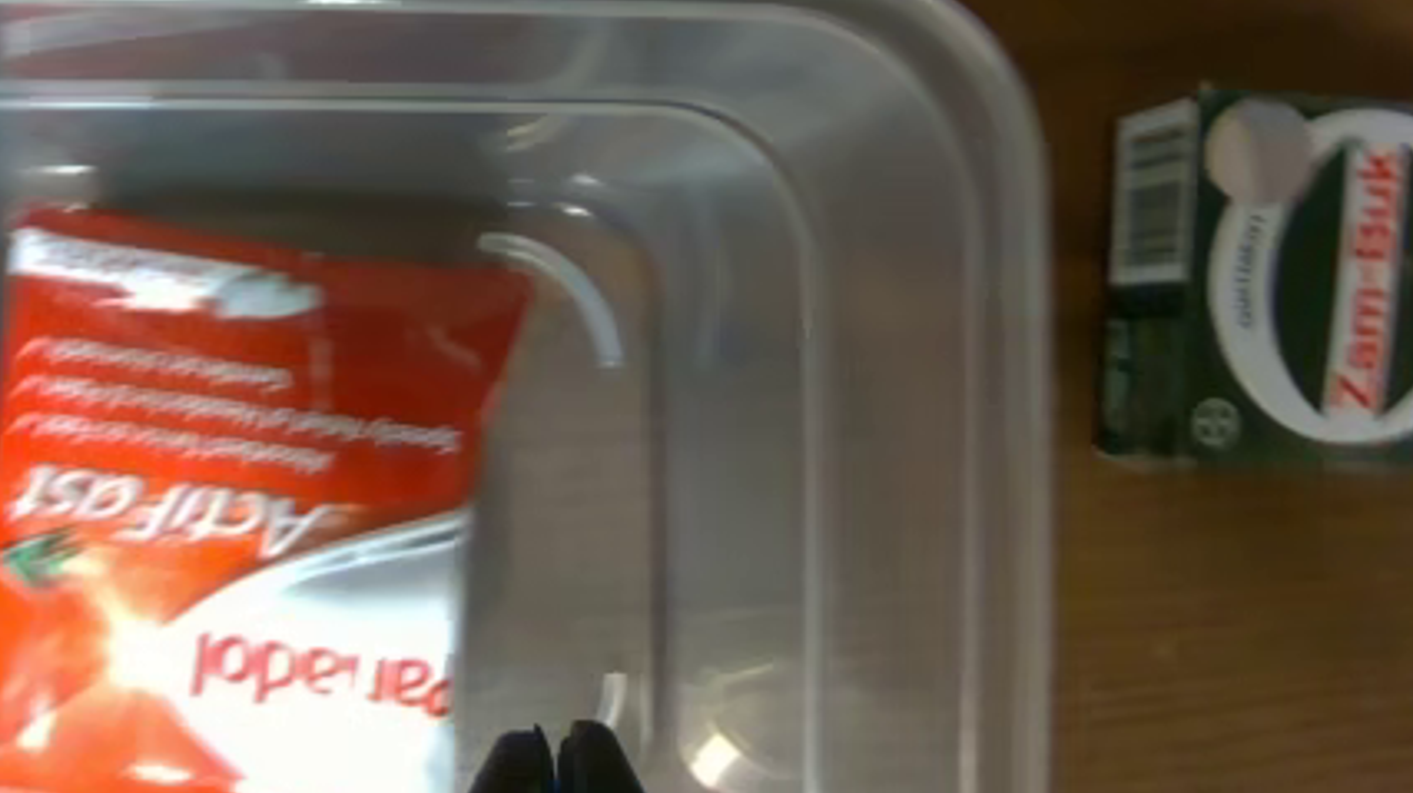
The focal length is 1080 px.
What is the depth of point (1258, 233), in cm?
17.6
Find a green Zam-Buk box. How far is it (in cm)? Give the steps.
Location: (1315, 253)
Opposite edges: (1302, 463), (1327, 99)
Apparent span = √((1327 − 1302)² + (463 − 99)²) = 365 px
Real span ≈ 6.1 cm
Distance = focal length × real span / apparent span = 1080 × 6.1 / 365 = 18.0 cm
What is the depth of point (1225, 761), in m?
0.214
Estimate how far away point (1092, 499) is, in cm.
20.5
